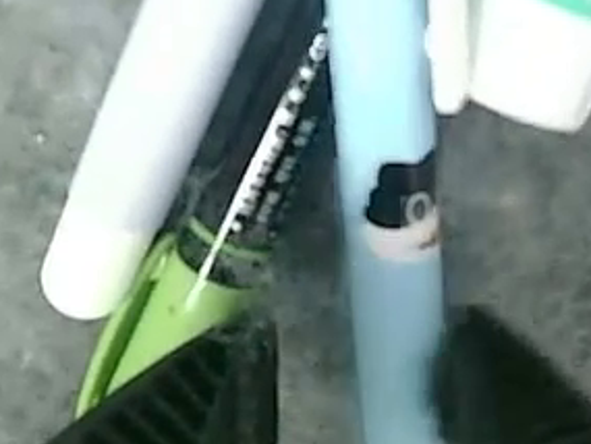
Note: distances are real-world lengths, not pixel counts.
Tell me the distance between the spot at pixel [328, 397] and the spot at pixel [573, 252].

~40 mm

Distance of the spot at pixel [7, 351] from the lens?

~133 mm

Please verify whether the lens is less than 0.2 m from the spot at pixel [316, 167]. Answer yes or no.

Yes

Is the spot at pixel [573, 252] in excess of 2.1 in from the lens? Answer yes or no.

Yes

